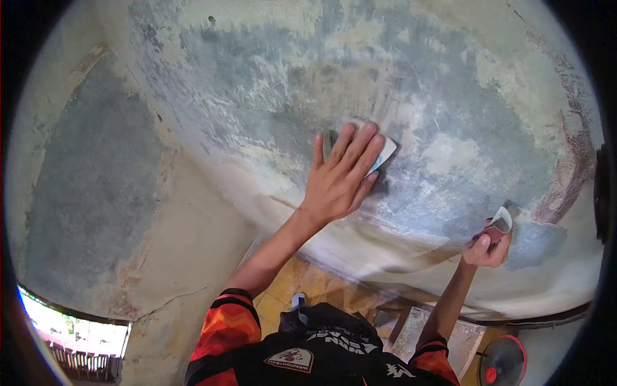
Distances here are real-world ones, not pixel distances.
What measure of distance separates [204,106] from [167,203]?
617mm

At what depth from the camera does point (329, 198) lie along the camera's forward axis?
28.7 cm

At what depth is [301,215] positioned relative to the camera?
0.329 metres

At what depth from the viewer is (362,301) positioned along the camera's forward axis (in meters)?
1.358

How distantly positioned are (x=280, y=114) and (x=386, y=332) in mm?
1373

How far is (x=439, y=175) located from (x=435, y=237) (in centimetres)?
19.7

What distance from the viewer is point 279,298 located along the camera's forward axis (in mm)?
1422

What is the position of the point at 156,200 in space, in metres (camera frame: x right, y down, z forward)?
(-0.661, 0.028, 0.673)

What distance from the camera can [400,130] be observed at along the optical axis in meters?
0.204

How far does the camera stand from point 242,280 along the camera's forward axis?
0.354 m

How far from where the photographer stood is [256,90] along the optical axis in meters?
0.261

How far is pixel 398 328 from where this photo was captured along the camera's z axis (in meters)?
0.661

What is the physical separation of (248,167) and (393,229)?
0.429 meters

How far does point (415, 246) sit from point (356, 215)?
0.181 metres

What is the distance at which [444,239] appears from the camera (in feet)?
1.119

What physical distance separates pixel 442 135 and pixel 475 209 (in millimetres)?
150

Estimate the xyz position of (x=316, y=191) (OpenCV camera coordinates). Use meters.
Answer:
(0.013, -0.004, 0.306)

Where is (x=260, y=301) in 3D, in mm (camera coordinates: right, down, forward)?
(-377, 840, 1363)
